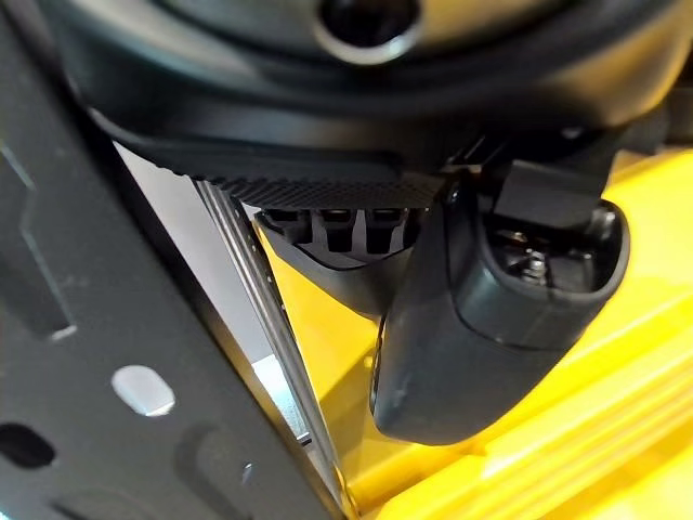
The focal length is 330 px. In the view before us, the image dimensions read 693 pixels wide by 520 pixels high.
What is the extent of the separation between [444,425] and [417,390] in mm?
18

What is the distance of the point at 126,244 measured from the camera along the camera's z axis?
0.215 ft

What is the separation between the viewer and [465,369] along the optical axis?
0.247ft

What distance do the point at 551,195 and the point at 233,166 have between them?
58 mm

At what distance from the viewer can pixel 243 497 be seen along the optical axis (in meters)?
0.103

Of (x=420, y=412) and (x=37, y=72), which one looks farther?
(x=420, y=412)

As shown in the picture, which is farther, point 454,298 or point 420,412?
point 420,412

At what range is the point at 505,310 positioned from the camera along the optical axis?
0.061 m

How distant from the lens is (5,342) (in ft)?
0.230

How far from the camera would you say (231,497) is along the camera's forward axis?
0.103 m

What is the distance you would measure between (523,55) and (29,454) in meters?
0.164

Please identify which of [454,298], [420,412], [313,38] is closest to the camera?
[313,38]

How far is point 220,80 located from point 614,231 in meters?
0.073

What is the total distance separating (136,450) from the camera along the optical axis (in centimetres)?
12.2

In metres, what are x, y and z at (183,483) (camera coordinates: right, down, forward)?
(-0.053, 0.063, 0.098)

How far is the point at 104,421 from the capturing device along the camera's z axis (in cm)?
8.6

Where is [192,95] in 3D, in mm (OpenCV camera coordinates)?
(-27, -28, 52)

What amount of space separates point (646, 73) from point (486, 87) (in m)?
0.023

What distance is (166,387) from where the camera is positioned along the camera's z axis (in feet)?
0.258

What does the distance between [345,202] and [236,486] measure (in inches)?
3.64

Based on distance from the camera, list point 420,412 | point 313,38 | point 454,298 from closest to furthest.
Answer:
point 313,38
point 454,298
point 420,412

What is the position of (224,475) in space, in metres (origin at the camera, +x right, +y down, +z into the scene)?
(-0.041, 0.060, 0.099)

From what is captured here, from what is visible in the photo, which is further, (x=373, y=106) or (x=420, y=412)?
(x=420, y=412)
